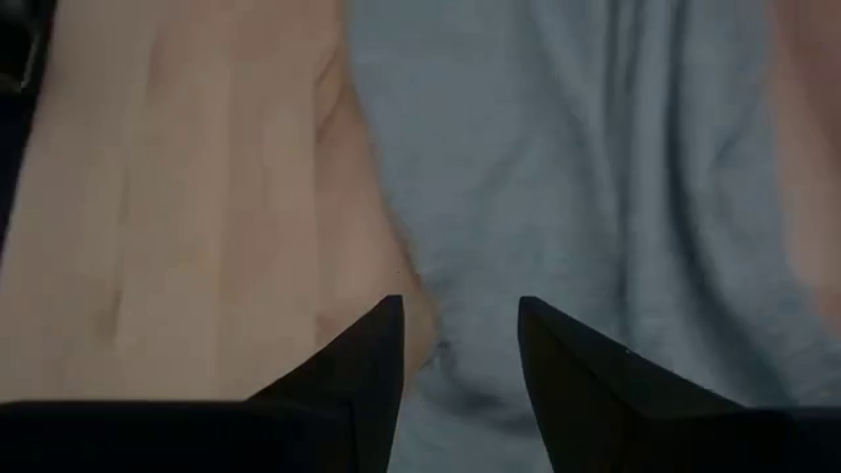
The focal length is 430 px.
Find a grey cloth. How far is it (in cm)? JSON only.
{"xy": [570, 124], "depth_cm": 23.6}
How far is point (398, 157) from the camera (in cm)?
22.9
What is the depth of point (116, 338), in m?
0.192
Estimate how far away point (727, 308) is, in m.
0.202
